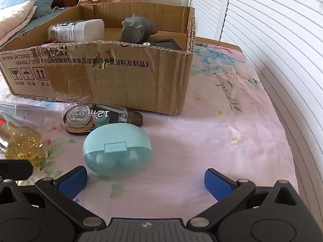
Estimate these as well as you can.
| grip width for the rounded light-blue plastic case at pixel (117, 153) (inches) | 2 |
